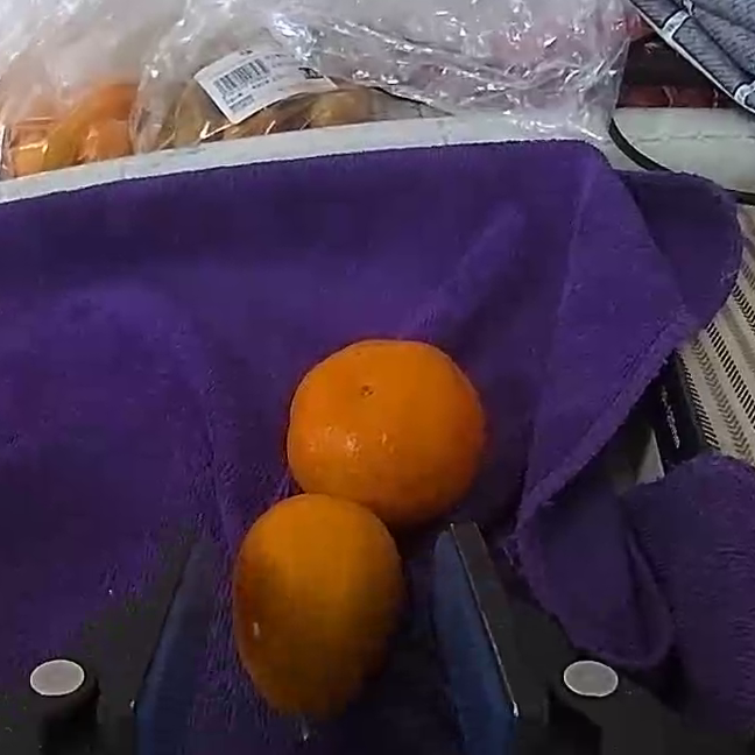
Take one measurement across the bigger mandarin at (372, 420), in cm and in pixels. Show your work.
Physical size ~ 4.2 cm
Endpoints: (295, 391), (482, 463)
Size in pixels = sqrt((482 - 295)**2 + (463 - 391)**2) = 200 px
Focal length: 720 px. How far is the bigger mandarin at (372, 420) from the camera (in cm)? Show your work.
Depth = focal length * physical size / size in pixels = 720 * 4.2 / 200 = 15.1 cm
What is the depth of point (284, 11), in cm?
27.5
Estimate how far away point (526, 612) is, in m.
0.088
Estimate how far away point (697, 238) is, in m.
0.193
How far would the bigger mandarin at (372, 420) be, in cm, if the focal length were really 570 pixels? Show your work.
Depth = focal length * physical size / size in pixels = 570 * 4.2 / 200 = 12.0 cm
